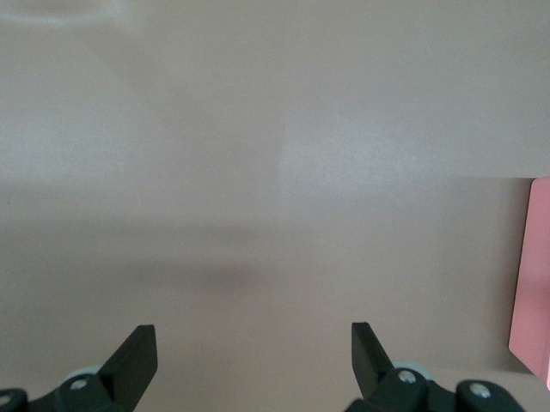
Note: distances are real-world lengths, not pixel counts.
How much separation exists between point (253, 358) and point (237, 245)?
0.691ft

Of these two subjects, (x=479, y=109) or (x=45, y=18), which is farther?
(x=45, y=18)

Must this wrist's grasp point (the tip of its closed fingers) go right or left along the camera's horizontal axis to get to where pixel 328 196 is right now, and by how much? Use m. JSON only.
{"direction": "right", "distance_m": 0.100}

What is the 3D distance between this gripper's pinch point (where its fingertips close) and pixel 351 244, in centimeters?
43.8

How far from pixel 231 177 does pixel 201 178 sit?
2.12 inches

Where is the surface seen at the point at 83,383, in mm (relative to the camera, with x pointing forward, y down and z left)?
(106, 57, 62)

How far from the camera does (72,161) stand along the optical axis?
600mm

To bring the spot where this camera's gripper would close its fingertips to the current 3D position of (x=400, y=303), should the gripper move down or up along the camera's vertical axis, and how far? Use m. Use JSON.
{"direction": "down", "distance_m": 0.109}

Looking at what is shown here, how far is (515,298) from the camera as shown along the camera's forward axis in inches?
22.29

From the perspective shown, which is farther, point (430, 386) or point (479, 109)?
point (479, 109)

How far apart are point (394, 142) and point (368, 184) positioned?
85 millimetres

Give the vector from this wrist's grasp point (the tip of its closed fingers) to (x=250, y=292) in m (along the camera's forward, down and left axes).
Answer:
(0.431, 0.092, 0.037)

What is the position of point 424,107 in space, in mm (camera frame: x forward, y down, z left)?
(556, -168, -249)

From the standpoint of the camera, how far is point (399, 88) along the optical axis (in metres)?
0.557

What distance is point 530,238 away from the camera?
53.9 cm

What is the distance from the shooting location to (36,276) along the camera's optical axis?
618 mm

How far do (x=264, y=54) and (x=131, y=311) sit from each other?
1.705ft

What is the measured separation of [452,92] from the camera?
0.551 meters

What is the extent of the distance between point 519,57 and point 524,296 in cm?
39.2

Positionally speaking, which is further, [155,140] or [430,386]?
[155,140]

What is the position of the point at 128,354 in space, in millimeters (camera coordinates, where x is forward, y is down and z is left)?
(129, 58, 58)

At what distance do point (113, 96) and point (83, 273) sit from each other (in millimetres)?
328

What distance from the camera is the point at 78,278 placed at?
0.614m

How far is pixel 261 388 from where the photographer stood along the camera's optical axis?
60.6 centimetres

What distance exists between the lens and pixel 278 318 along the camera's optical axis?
59.5cm

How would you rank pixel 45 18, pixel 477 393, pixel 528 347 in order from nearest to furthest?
pixel 477 393, pixel 528 347, pixel 45 18

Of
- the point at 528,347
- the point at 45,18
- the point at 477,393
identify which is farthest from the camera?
the point at 45,18
